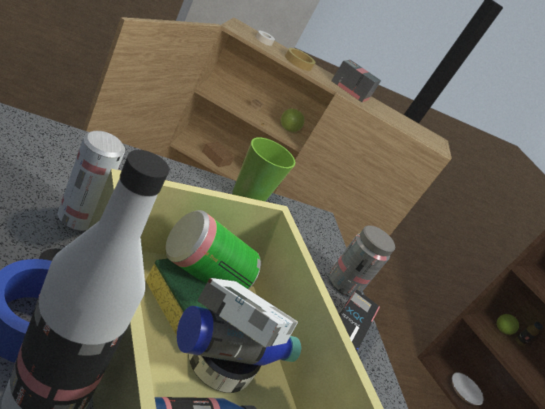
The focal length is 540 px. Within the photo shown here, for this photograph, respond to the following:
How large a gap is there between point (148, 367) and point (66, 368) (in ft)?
0.225

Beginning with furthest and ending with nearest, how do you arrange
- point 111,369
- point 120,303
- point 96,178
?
point 96,178 → point 111,369 → point 120,303

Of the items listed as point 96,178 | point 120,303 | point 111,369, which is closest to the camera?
point 120,303

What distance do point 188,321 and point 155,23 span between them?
102.3cm

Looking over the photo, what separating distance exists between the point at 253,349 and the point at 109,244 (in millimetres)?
266

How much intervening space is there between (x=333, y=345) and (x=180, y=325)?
177 millimetres

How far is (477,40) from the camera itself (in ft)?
7.437

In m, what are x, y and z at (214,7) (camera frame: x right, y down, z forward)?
(-0.232, -0.787, 2.144)

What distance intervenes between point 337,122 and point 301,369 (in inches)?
43.70

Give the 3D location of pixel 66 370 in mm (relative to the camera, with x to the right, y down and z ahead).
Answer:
(-166, 133, 424)

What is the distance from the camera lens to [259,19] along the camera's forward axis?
2.203m

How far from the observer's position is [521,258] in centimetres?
202.9

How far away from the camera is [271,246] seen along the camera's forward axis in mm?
775

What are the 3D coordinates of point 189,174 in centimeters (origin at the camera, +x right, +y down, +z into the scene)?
(-14.8, -5.3, 95.3)

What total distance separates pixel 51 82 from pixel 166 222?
2246 millimetres

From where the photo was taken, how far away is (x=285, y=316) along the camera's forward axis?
59.0 cm

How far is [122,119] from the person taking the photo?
1540 mm

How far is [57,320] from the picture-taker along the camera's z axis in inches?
15.65

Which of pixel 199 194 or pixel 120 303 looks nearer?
pixel 120 303

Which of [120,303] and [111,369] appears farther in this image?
[111,369]

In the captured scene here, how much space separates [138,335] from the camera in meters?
0.477

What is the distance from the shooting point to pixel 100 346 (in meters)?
0.418
